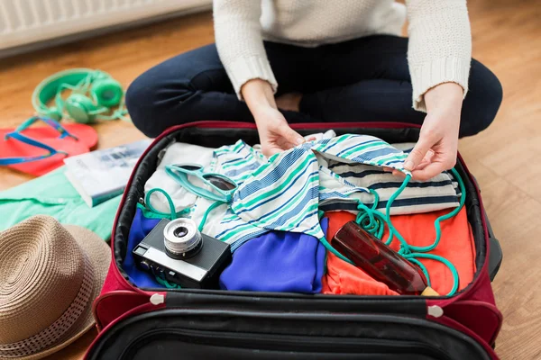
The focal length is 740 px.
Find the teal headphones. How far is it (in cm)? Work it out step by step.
Position in the image: (81, 96)
Edges: (32, 94), (123, 99)
Size in the image = sqrt((123 - 32)^2 + (99 - 94)^2) = 91 px
True size: about 20.1 cm
Distance from the camera = focal length * true size / size in the image = 740 * 20.1 / 91 = 163.5 cm
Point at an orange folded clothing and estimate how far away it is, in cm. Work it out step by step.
Position in the image: (414, 237)
Edges: (327, 265), (473, 242)
Size in the image = sqrt((473 - 327)^2 + (265 - 242)^2) = 148 px
True size: about 21.1 cm
Distance from the camera = focal length * true size / size in the image = 740 * 21.1 / 148 = 105.5 cm
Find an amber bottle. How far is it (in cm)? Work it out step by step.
Position in the image: (380, 261)
Edges: (336, 231), (437, 295)
Size in the image = sqrt((437 - 336)^2 + (295 - 231)^2) = 120 px
True size: about 16.7 cm
Distance from the camera = focal length * true size / size in the image = 740 * 16.7 / 120 = 103.0 cm
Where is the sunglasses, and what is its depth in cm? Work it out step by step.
Position in the image: (210, 179)
Edges: (165, 166), (233, 193)
Size in the image = sqrt((233 - 165)^2 + (193 - 166)^2) = 73 px
True size: about 11.5 cm
Distance from the camera = focal length * true size / size in the image = 740 * 11.5 / 73 = 116.6 cm
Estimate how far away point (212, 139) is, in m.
1.280
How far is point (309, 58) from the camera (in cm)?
140.3
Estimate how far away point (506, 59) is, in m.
1.757
